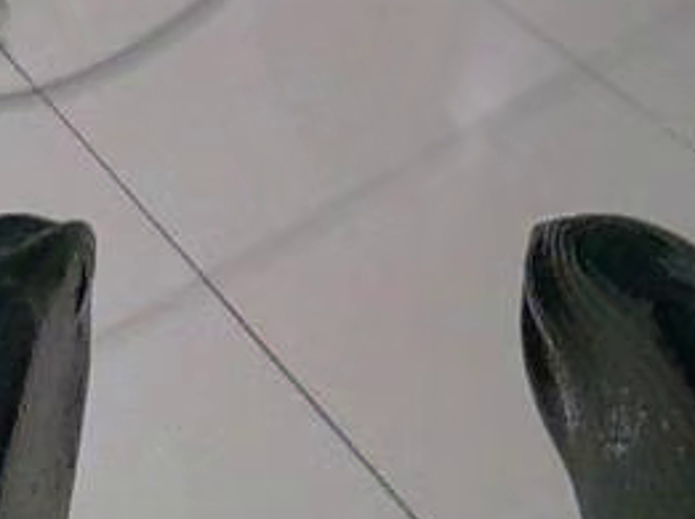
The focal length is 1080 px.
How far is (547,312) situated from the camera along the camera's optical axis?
10.0 cm

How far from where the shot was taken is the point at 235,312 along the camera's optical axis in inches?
38.77

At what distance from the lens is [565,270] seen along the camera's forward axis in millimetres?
93

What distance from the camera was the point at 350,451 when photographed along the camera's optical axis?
0.927 metres

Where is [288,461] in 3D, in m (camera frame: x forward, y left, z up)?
(0.914, 0.051, -0.166)

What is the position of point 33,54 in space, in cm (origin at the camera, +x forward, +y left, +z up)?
(114.0, 34.3, 22.2)

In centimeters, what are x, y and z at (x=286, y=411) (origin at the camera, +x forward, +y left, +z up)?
(93.8, 5.5, -12.8)

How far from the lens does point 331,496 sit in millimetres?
903

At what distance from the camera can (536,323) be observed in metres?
0.104

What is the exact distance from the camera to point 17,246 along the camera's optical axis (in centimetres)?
8.2

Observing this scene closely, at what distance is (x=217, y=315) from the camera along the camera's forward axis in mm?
982

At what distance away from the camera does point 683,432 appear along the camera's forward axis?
75mm
